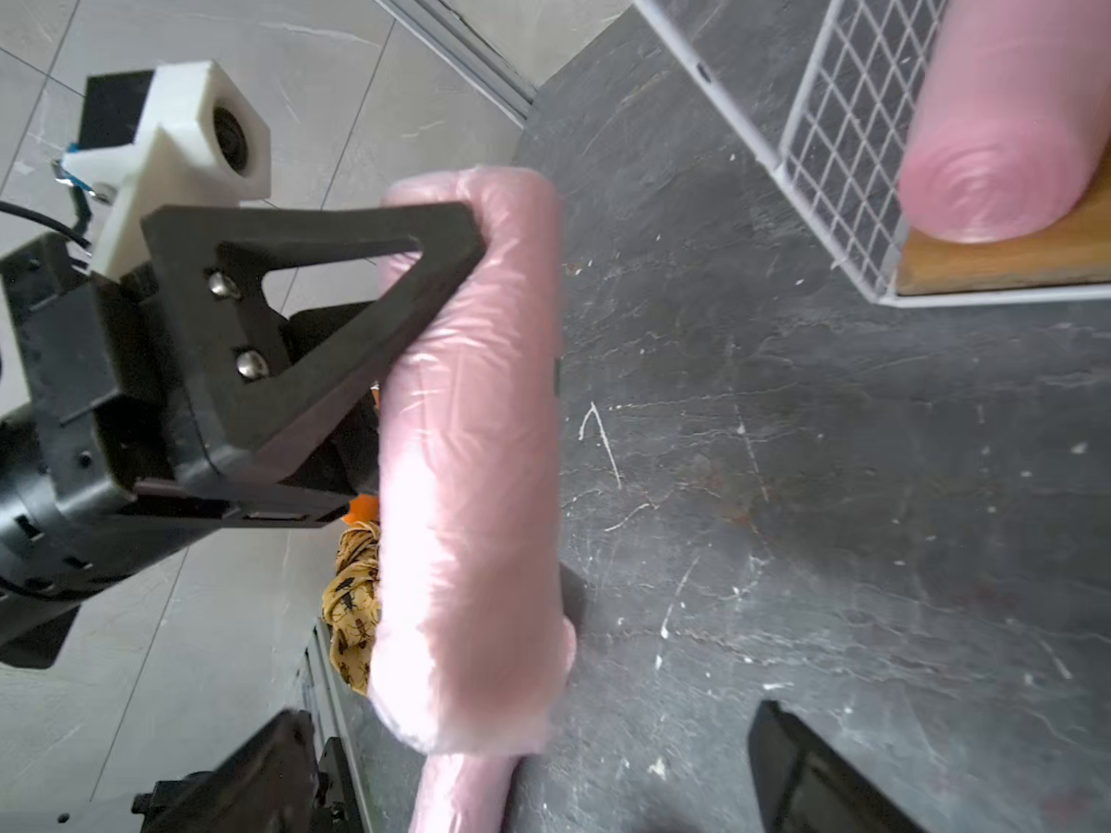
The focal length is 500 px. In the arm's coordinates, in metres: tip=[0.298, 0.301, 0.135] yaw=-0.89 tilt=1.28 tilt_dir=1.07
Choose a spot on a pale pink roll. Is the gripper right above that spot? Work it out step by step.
Pale pink roll: at (1031, 66)
Where the gripper would land: (848, 774)
Error right in the picture: about 0.120 m
Error up in the picture: about 0.133 m
Picture right, in the arm's axes = (cos(yaw), sin(yaw)) = (cos(-0.89), sin(-0.89)) = (0.629, -0.777)
Picture up, in the arm's axes = (-sin(yaw), cos(yaw)) = (0.777, 0.629)
Move = error right * picture right + error up * picture up = 0.120 * (0.629, -0.777) + 0.133 * (0.777, 0.629) = (0.179, -0.010) m
New position = tip + move = (0.298, 0.301) + (0.179, -0.010) = (0.477, 0.291) m
Length of the move = sqrt(0.179^2 + (-0.010)^2) = 0.179 m
Lined up (within 0.02 m)? 0.179 >= 0.02, so no
